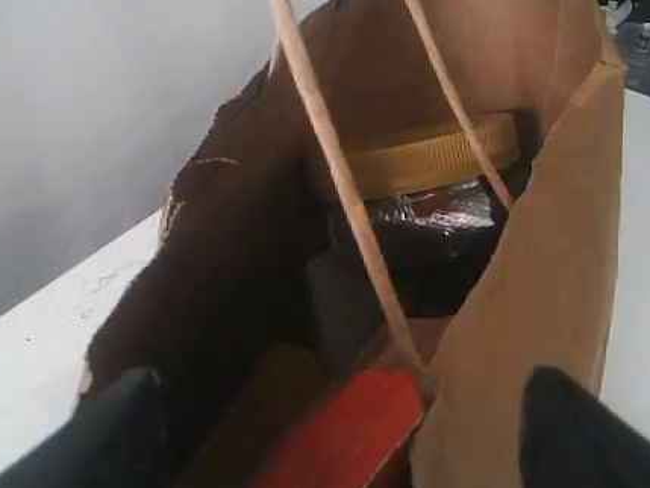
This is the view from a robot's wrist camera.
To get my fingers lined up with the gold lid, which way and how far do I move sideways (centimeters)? 3.2 cm right
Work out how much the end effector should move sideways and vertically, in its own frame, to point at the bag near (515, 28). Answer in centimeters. 7.5 cm right and 3.7 cm up
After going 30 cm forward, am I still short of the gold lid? no
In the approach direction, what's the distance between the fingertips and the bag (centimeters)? 23.0 cm
